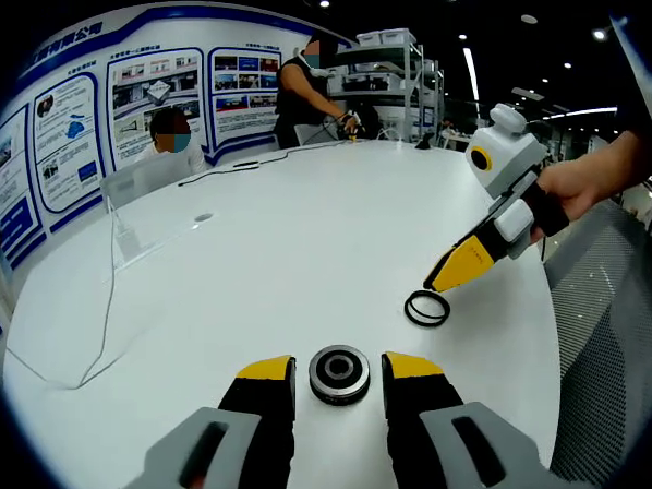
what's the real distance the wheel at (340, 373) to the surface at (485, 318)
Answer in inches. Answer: 6.2 inches
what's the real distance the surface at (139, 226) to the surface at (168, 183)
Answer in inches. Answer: 20.4 inches
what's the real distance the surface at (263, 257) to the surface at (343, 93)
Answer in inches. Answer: 97.7 inches
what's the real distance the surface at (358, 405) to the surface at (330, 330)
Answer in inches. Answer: 2.9 inches
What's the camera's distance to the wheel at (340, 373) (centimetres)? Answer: 13.5 centimetres
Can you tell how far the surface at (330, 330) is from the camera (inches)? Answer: 7.6 inches
